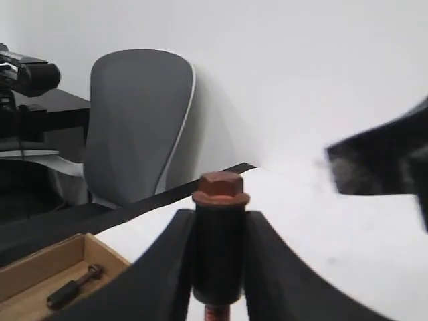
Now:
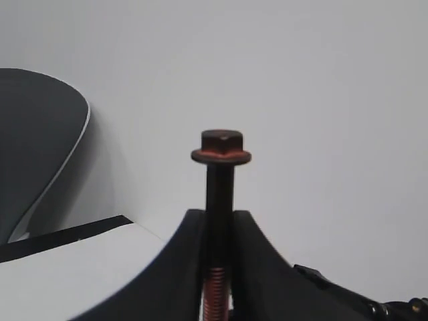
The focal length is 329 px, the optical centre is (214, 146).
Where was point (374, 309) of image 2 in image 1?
moved
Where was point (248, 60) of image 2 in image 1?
out of view
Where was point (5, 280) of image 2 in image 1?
[163, 221]
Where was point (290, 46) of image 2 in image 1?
out of view
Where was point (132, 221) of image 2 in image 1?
[254, 166]
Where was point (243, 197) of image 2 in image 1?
[374, 118]
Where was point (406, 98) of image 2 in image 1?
out of view
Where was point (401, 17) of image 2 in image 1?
out of view
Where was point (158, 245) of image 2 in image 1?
[287, 185]
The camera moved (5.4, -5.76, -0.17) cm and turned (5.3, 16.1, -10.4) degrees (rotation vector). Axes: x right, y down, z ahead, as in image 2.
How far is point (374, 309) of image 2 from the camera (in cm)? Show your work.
Match in image 1: it moved, so can't triangulate
Depth ≈ 15.2 cm
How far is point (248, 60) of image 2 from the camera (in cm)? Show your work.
Match in image 1: out of view, so can't triangulate
Depth ≈ 62.8 cm
